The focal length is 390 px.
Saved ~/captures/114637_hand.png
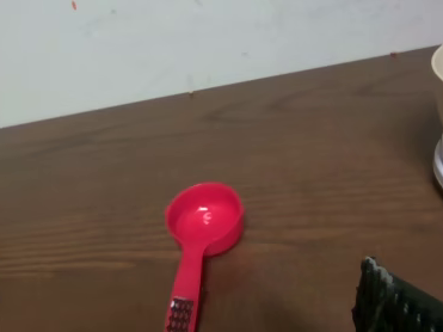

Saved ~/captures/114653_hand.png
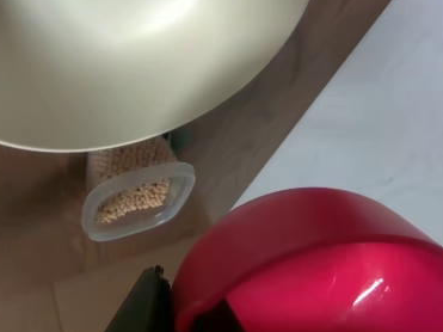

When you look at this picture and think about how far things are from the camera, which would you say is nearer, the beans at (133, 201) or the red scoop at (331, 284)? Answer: the red scoop
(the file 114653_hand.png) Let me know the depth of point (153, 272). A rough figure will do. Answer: roughly 0.09 metres
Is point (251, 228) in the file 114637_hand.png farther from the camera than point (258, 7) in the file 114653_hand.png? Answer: yes
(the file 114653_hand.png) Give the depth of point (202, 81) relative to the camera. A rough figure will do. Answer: roughly 0.23 metres
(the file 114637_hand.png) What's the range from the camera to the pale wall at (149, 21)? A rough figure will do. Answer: roughly 0.55 metres
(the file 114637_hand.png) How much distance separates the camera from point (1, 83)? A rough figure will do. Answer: roughly 0.58 metres
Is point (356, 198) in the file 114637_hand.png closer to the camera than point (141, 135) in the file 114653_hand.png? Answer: no
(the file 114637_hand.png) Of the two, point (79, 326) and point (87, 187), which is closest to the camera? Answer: point (79, 326)
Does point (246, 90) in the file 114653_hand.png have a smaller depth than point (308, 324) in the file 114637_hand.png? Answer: no
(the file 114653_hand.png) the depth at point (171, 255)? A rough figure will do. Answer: roughly 0.92 metres
